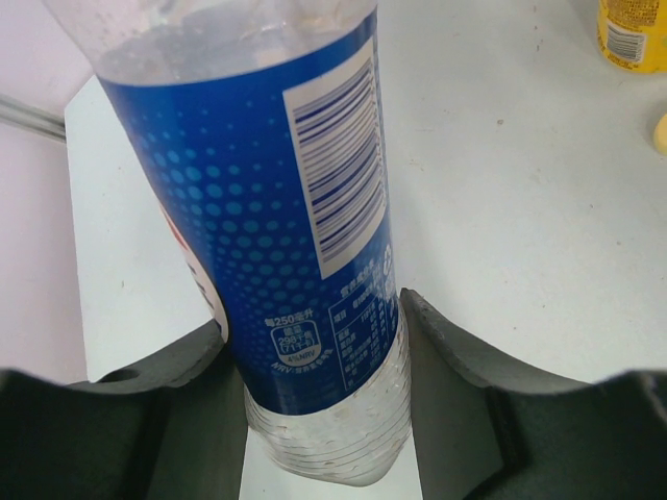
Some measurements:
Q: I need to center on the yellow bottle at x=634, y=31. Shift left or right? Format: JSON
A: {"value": "right"}
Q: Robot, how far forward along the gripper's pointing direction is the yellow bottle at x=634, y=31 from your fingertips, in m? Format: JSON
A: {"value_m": 0.15}
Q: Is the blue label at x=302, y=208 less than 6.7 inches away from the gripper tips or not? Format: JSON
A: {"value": true}
